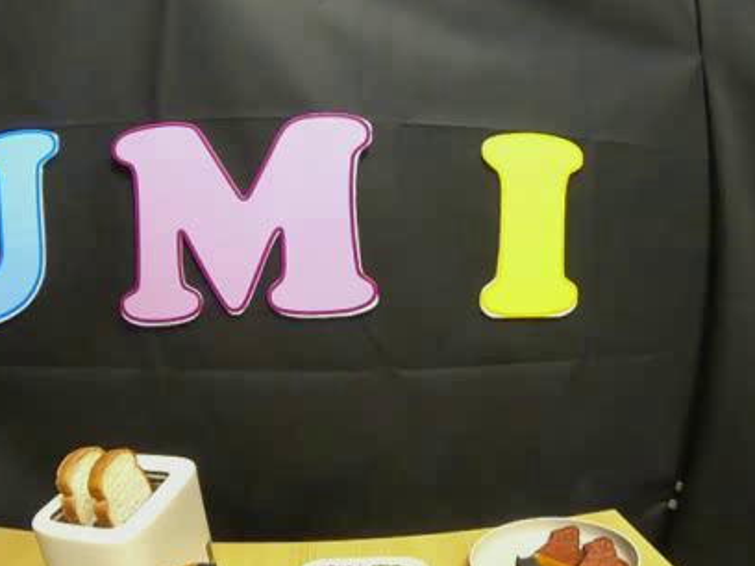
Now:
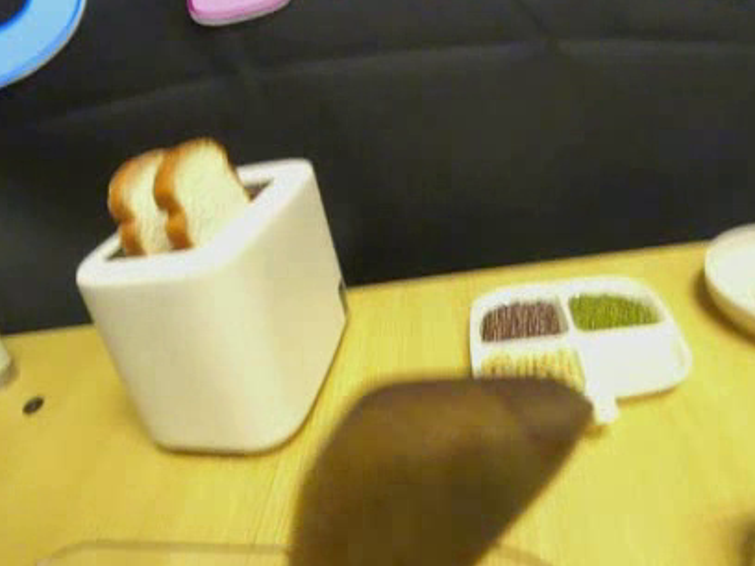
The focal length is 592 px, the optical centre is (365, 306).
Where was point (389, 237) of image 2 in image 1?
[251, 500]
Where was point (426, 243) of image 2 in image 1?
[278, 506]
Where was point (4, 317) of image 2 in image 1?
out of view
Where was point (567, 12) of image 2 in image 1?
[407, 344]
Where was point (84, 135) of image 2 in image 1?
[29, 386]
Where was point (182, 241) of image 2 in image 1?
[104, 519]
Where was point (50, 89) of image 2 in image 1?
[9, 343]
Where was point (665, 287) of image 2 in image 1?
[441, 565]
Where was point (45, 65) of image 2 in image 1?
[7, 321]
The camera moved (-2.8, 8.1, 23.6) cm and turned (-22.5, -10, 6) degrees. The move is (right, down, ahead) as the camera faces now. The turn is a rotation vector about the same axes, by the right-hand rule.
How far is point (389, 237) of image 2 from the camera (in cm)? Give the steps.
Match in image 1: (251, 500)
Lens distortion: too large to triangulate
Estimated depth ≈ 66.4 cm
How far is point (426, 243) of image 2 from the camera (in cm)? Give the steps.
Match in image 1: (278, 506)
Lens distortion: too large to triangulate
Estimated depth ≈ 66.9 cm
